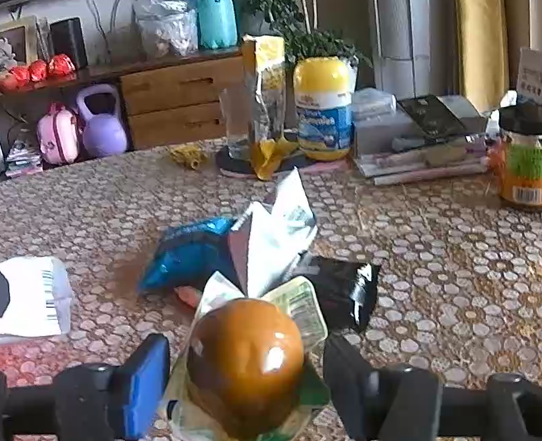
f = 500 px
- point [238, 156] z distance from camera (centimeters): 57.0
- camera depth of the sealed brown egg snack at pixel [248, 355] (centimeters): 11.9
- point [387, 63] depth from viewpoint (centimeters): 161.2
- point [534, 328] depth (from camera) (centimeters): 26.8
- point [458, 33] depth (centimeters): 140.0
